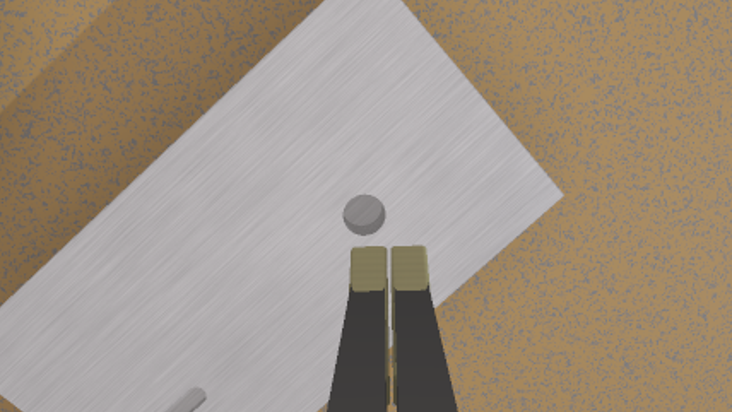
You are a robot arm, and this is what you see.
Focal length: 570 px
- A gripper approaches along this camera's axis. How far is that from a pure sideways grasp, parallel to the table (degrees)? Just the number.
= 74
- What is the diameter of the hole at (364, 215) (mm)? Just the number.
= 16
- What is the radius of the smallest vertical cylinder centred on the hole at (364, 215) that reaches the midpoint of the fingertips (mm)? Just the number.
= 9
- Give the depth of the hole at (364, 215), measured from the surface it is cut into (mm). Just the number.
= 13
